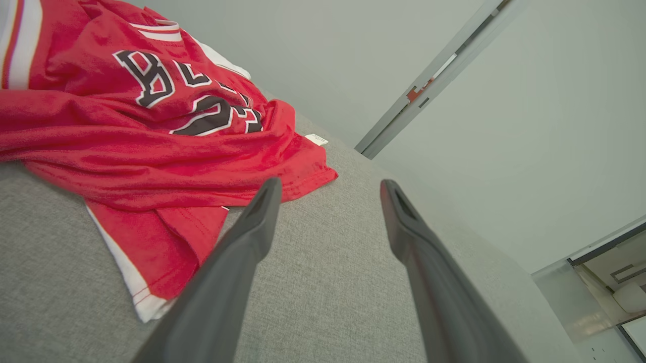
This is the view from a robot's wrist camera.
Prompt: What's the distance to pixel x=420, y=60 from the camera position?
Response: Approximately 25.4 in.

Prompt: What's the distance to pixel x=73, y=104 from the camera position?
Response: Approximately 6.1 in.

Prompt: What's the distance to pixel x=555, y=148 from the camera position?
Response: Approximately 29.3 in.

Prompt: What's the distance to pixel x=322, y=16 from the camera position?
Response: Approximately 24.0 in.

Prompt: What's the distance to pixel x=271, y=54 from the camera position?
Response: Approximately 26.4 in.

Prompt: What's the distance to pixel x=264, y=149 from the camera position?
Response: Approximately 11.0 in.

